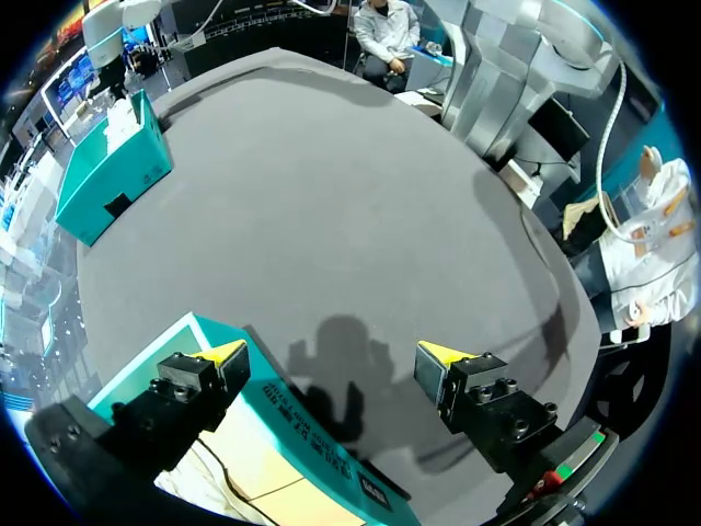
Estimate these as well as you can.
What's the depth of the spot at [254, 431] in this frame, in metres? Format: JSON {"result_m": 0.231}
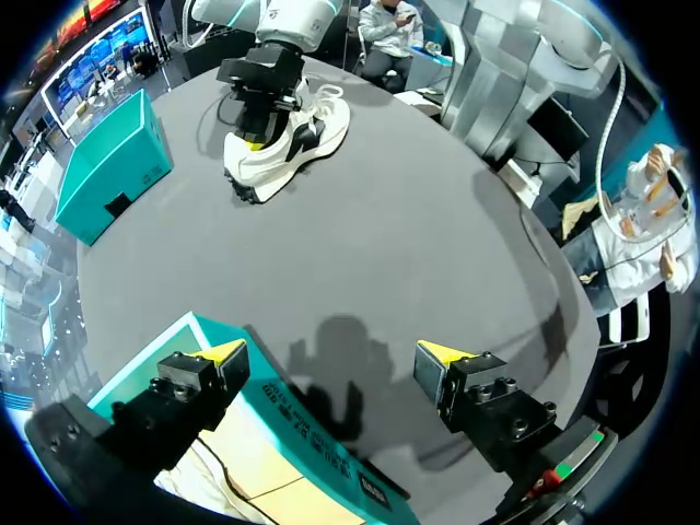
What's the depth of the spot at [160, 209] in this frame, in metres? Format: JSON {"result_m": 0.346}
